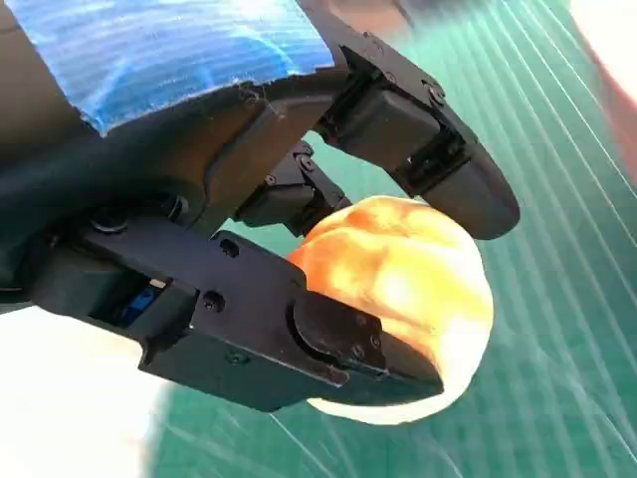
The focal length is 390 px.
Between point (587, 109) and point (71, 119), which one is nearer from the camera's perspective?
point (71, 119)

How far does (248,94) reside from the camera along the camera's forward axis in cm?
6.2

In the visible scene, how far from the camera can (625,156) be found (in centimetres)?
19.8

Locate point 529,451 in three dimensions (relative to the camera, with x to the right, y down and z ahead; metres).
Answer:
(0.079, 0.078, 0.144)

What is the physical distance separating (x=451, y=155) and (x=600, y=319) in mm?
109

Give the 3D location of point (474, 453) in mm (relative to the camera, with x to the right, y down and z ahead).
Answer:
(62, 83, 152)

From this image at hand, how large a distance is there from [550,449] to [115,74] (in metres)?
0.175

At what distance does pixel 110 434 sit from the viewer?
0.246m

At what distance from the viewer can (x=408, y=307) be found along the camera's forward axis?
9.7 centimetres

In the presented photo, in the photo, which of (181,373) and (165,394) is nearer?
(181,373)

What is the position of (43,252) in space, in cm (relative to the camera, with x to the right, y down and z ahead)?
(-4.2, 0.2, 5.9)

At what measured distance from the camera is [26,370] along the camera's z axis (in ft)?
1.096

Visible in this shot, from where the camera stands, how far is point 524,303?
0.583ft

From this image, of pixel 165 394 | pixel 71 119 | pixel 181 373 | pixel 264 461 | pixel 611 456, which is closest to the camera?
pixel 71 119

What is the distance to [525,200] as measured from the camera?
0.210m

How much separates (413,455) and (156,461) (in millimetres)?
147

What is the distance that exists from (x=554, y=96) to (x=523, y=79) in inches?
1.26

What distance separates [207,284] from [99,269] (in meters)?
0.017

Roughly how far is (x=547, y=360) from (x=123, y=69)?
0.177 meters

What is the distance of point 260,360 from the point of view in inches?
2.73

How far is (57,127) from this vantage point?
51 millimetres

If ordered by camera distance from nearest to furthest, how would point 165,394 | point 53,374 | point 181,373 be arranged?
point 181,373
point 165,394
point 53,374
